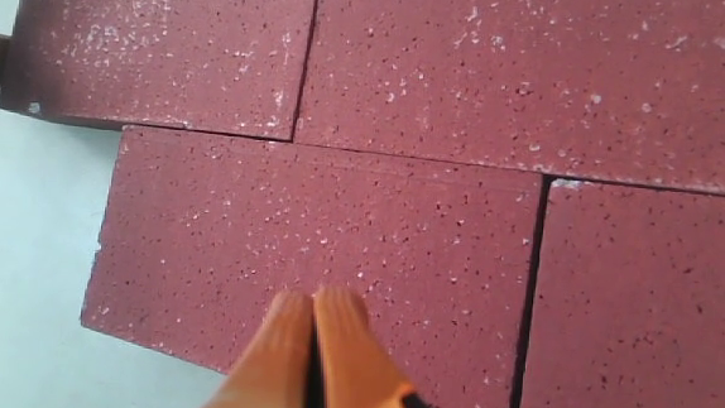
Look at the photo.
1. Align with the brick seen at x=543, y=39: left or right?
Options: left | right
right
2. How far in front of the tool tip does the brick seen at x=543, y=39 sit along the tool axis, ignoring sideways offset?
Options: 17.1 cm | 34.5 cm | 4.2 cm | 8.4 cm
17.1 cm
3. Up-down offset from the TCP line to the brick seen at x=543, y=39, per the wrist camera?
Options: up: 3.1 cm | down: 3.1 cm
up: 3.1 cm
